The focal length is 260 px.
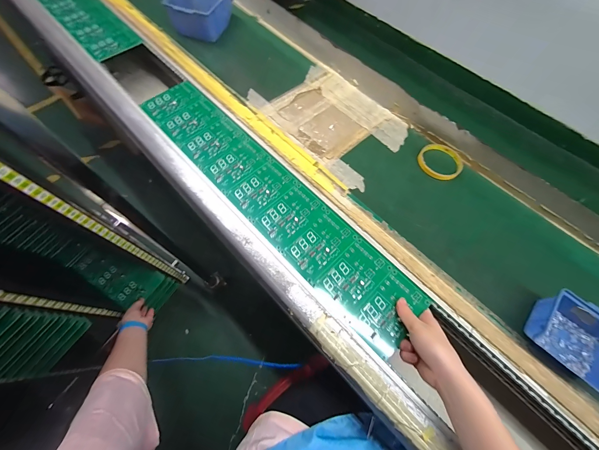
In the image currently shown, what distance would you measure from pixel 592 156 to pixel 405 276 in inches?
66.21

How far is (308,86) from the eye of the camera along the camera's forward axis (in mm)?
612

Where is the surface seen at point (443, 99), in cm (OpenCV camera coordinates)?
(103.9, -90.1, 187.9)

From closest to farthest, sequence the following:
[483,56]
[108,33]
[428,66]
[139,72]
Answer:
1. [108,33]
2. [139,72]
3. [483,56]
4. [428,66]

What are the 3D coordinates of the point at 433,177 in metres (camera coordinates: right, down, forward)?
(0.266, -0.095, 0.517)

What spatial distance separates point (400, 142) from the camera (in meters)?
0.551

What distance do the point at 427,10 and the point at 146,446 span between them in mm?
2603

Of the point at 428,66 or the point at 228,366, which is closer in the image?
the point at 228,366

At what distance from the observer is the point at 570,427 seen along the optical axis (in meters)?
0.348

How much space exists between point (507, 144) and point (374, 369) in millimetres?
1817

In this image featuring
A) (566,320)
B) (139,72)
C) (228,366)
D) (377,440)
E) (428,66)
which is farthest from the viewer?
(428,66)

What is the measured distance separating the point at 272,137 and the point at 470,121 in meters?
1.803

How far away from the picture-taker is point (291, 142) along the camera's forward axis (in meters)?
0.536

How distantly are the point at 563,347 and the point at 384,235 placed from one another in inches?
11.61

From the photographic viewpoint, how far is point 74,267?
2.410 feet

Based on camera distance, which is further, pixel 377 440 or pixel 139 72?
pixel 139 72

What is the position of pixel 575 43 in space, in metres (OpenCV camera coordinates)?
(1.350, -0.887, 1.275)

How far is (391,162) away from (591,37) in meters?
1.552

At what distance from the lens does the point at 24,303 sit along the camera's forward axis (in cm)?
45.8

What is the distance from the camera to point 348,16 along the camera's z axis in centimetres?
200.2

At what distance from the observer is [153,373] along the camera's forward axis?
1051 mm

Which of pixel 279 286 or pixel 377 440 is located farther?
pixel 377 440

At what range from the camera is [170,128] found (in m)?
0.553
